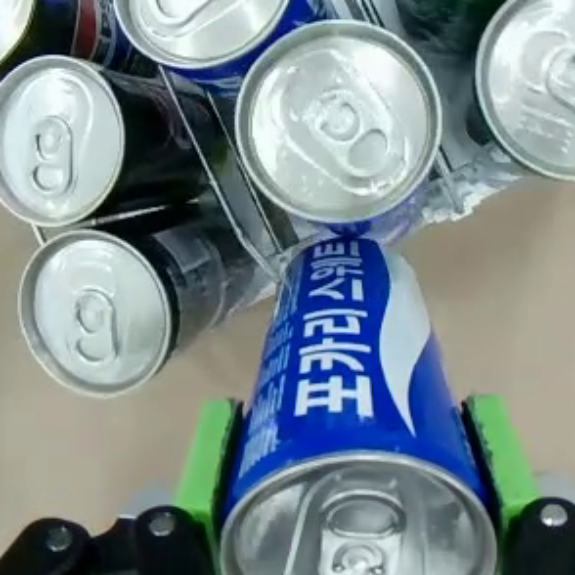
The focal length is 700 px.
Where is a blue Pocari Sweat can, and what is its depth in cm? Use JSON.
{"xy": [356, 540], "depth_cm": 10.9}
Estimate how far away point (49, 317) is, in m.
0.21
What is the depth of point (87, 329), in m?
0.20
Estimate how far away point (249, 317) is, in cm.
32.9
